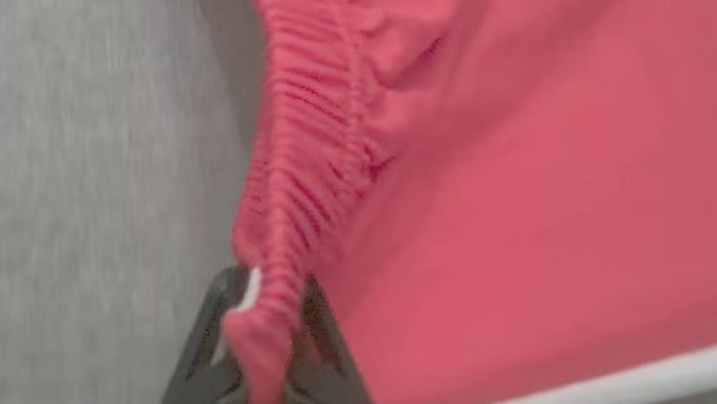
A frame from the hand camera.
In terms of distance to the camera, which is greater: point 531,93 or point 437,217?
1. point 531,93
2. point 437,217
1.

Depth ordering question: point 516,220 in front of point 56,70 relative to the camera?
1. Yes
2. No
2.

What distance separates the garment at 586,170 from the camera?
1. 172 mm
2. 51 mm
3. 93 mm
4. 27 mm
1.

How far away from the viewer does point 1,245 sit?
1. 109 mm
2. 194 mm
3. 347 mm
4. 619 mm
1.

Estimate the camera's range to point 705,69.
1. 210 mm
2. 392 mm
1.

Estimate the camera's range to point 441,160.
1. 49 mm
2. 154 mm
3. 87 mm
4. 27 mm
2.

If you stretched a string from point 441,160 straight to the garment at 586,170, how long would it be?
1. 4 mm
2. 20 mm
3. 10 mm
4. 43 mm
4.

